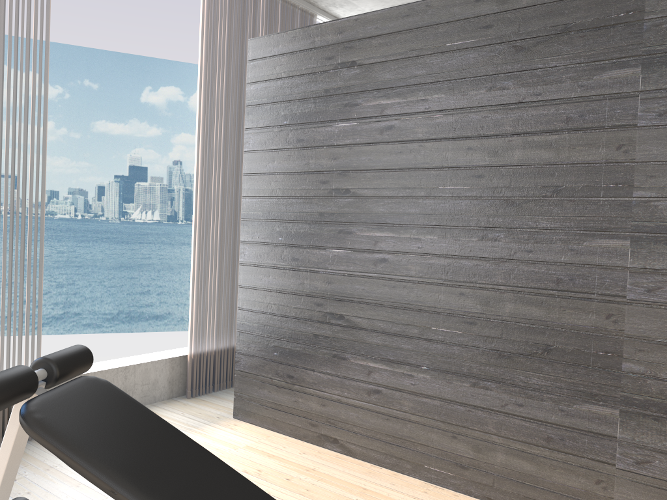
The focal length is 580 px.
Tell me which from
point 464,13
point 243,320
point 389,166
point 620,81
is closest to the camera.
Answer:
point 620,81

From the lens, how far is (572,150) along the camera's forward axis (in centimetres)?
220

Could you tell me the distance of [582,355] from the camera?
2175 millimetres

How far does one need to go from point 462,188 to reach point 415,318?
61 centimetres

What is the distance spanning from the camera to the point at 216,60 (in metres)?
3.64

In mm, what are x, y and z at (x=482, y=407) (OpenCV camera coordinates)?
(623, 659, 2409)

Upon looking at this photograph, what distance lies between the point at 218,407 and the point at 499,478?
5.82 ft

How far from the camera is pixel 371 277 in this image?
274 cm

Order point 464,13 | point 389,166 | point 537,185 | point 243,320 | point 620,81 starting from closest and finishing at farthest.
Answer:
point 620,81 → point 537,185 → point 464,13 → point 389,166 → point 243,320

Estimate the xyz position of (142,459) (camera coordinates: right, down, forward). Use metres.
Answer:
(-0.44, 0.48, 1.33)

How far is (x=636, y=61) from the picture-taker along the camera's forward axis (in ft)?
6.78

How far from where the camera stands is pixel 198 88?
3.58 metres

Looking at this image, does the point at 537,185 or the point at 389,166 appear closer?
the point at 537,185

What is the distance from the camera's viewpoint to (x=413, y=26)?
8.53 feet

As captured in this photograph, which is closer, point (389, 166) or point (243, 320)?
point (389, 166)

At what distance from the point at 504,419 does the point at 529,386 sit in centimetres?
18

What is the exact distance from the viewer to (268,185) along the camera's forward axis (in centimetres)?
313

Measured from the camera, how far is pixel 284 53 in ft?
10.1

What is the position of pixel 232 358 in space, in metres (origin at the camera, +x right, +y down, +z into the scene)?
(-0.69, 0.74, 3.93)

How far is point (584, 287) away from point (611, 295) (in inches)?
3.8

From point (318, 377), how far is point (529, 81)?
170 centimetres

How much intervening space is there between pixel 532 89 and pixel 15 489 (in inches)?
103
